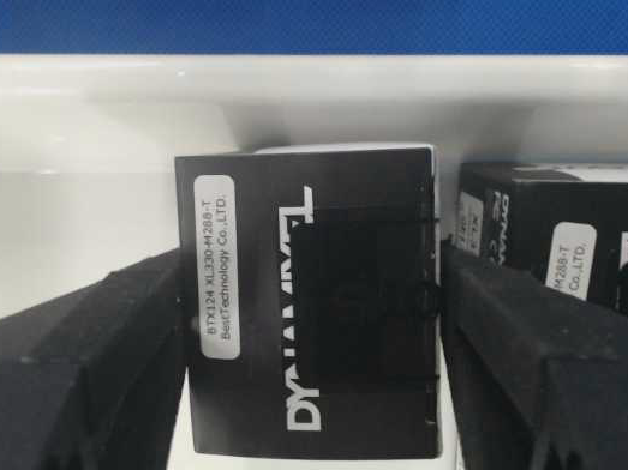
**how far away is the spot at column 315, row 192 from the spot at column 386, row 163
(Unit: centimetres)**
1.3

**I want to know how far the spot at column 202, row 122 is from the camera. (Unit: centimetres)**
18.1

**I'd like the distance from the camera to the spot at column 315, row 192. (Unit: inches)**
5.1

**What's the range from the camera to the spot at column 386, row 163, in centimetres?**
13.0

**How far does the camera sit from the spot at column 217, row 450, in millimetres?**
139

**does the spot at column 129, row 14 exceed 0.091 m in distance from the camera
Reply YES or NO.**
YES

